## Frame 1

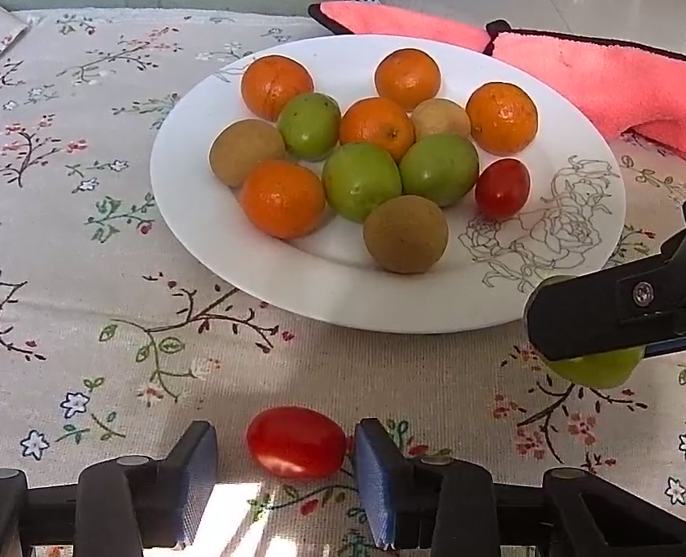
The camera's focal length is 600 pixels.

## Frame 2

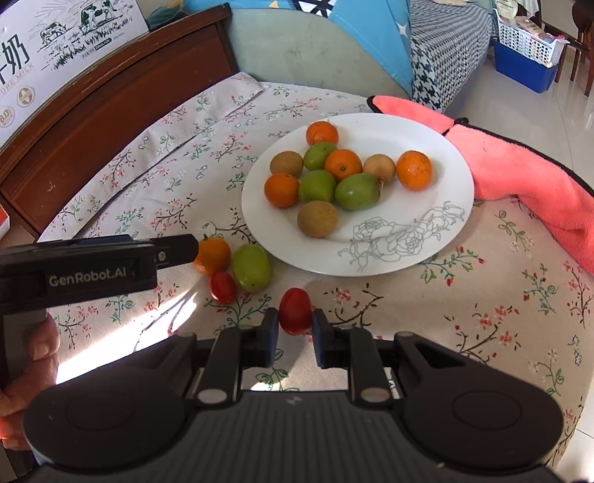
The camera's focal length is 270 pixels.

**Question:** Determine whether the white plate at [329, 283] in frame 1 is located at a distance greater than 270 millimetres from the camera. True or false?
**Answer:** False.

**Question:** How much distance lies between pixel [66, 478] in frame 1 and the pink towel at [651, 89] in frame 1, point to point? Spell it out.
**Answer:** Three hundred nineteen millimetres.

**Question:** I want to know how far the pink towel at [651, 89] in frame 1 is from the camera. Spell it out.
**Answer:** Two hundred eighty-one millimetres.

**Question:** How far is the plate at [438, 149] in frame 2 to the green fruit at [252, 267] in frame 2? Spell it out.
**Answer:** Two hundred millimetres.

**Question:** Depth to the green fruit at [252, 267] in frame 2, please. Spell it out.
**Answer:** One hundred eighty-seven millimetres.

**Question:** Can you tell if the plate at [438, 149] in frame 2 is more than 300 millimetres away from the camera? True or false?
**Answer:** False.

